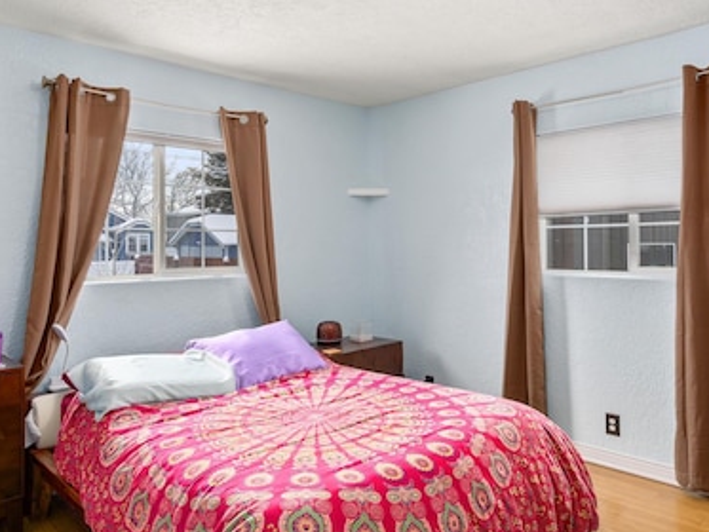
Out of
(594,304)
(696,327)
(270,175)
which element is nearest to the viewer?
(696,327)

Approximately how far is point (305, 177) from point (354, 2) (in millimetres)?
1766

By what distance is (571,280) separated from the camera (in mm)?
3401

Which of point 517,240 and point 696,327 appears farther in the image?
point 517,240

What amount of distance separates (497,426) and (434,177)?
238 cm

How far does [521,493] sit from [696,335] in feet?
4.61

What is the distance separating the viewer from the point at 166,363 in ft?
9.39

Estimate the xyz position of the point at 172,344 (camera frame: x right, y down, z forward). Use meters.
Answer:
(-1.11, 0.48, 3.55)

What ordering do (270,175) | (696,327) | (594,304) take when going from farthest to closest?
(270,175), (594,304), (696,327)

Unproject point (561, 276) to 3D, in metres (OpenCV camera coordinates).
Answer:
(1.32, 0.06, 3.44)

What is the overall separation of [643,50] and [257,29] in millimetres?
2172

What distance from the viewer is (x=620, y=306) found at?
3.18 meters

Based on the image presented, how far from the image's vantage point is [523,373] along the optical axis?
11.7 feet

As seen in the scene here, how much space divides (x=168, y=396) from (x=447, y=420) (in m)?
1.32

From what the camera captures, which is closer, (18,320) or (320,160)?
(18,320)

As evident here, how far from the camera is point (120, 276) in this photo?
11.2ft

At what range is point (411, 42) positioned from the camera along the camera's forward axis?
310 centimetres

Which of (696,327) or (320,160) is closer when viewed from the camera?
(696,327)

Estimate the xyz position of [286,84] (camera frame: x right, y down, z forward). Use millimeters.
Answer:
(-481, -1309, 3969)

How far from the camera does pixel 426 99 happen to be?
13.8ft

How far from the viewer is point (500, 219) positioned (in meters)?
3.76

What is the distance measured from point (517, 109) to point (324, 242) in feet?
5.77

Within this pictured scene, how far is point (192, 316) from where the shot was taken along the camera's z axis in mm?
3649
